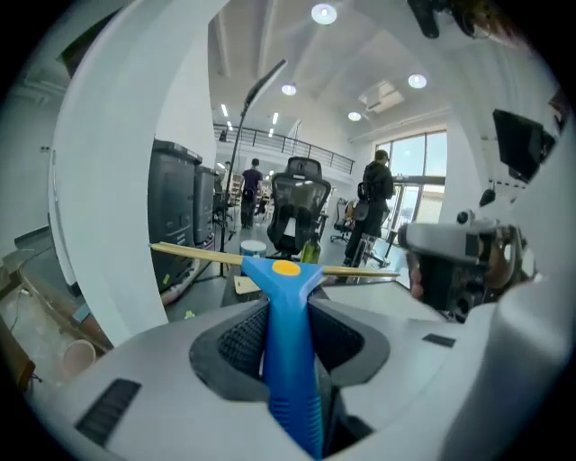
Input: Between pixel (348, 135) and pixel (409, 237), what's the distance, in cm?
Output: 741.5
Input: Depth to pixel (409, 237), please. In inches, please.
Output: 3.9
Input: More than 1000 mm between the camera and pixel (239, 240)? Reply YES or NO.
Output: YES
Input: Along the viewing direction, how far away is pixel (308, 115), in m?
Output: 4.947
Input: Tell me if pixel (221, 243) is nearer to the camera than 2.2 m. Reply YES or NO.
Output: YES
